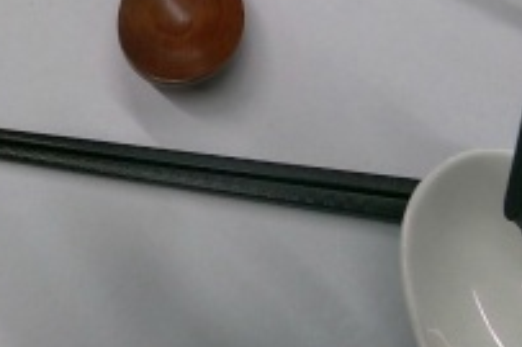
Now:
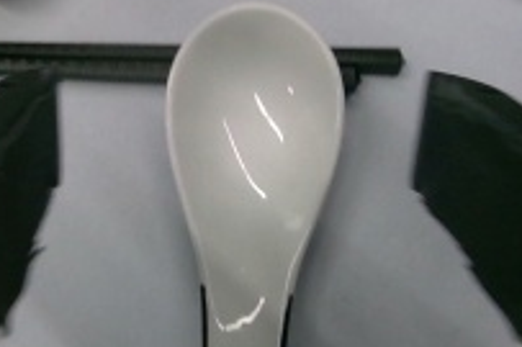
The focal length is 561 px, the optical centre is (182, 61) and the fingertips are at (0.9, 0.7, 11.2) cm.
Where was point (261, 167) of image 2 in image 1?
[519, 344]
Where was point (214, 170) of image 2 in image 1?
[463, 334]
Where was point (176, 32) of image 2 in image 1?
[376, 158]
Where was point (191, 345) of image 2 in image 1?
out of view
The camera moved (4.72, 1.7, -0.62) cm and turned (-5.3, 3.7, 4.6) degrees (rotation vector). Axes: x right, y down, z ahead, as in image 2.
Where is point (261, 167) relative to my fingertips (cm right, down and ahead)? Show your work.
Same point in image 1: (519, 344)
Lens distortion: small
Without the rotation = (519, 344) rotated by (5.3, -3.7, -4.6) degrees = (478, 249)
Shift in x = 478 - 261 = 217 px
Pixels from centre = 478 - 182 = 296 px
Depth = (focal length × move right - pixels from centre × move ahead) / shift = (561 × 4.72 - 296 × (-0.62)) / 217 = (2647.92 - (-183.52)) / 217 = 2831.44 / 217 = 13.0 cm
Right of the camera = (x - centre x) × depth / focal length = (261 - 182) × 13.0 / 561 = 1.8 cm
Down from the camera = (y - centre y) × depth / focal length = (167 - 61) × 13.0 / 561 = 2.5 cm
Offset = (right, down, depth) - fingertips = (1.8, 2.5, 13.0) - (0.9, 0.7, 11.2) = (0.9, 1.8, 1.8) cm
Would closing now pinch that exact spot? no
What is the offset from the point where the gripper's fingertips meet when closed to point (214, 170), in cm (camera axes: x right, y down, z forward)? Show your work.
Same point in image 1: (463, 334)
Lens distortion: small
Without the rotation = (463, 334) rotated by (5.3, -3.7, -4.6) degrees = (427, 245)
Shift in x = 427 - 214 = 213 px
Pixels from centre = 427 - 182 = 245 px
Depth = (focal length × move right - pixels from centre × move ahead) / shift = (561 × 4.72 - 245 × (-0.62)) / 213 = (2647.92 - (-151.9)) / 213 = 2799.82 / 213 = 13.1 cm
Right of the camera = (x - centre x) × depth / focal length = (214 - 182) × 13.1 / 561 = 0.7 cm
Down from the camera = (y - centre y) × depth / focal length = (170 - 61) × 13.1 / 561 = 2.5 cm
Offset = (right, down, depth) - fingertips = (0.7, 2.5, 13.1) - (0.9, 0.7, 11.2) = (-0.2, 1.8, 1.9) cm
Would closing now pinch that exact spot? no
